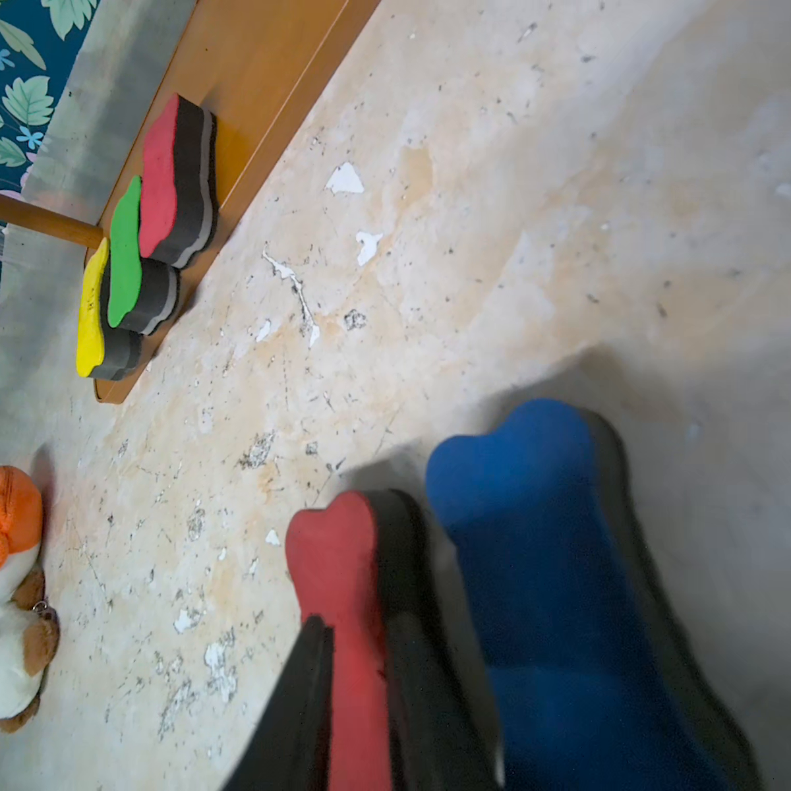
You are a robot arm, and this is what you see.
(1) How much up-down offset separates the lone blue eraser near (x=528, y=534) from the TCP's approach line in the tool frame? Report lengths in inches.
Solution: 1.3 inches up
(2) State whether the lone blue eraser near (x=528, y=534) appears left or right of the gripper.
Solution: Right
